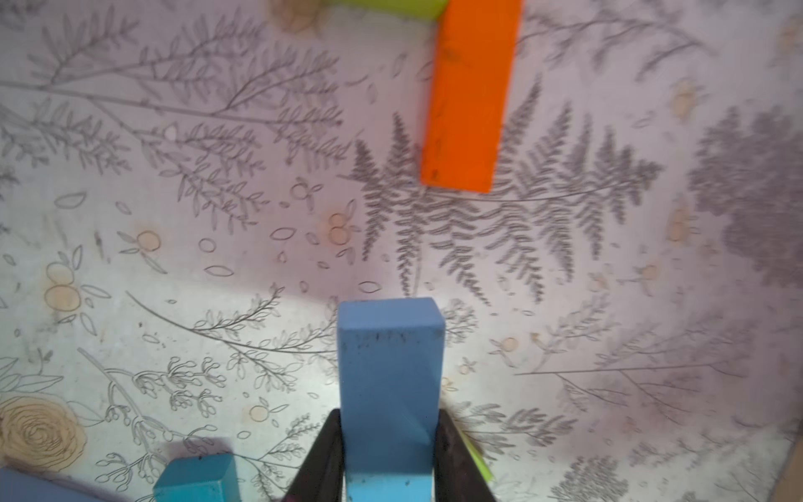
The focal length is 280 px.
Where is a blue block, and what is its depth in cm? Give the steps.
Position in the image: (389, 331)
Endpoints: (341, 400), (438, 400)
Size in pixels = 438 - 341 = 97 px
Physical size ≈ 2.7 cm
Depth = focal length · physical size / size in pixels = 280 · 2.7 / 97 = 7.8 cm
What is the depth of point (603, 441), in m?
0.175
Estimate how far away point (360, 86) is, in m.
0.113
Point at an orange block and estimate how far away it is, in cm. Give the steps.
Position in the image: (478, 23)
Endpoints: (432, 86), (505, 97)
Size in pixels = √((505 - 432)² + (97 - 86)²) = 74 px
Physical size ≈ 2.9 cm
Depth = focal length · physical size / size in pixels = 280 · 2.9 / 74 = 11.0 cm
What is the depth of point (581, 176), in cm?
13.5
